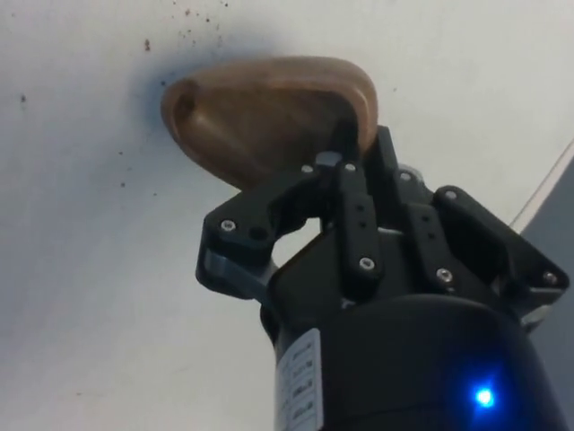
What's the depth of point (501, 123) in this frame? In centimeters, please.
39.1
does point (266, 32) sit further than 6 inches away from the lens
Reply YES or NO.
YES
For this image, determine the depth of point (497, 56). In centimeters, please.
34.4
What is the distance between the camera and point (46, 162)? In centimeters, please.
27.2
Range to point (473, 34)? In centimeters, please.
32.5
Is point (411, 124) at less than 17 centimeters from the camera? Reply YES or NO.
NO
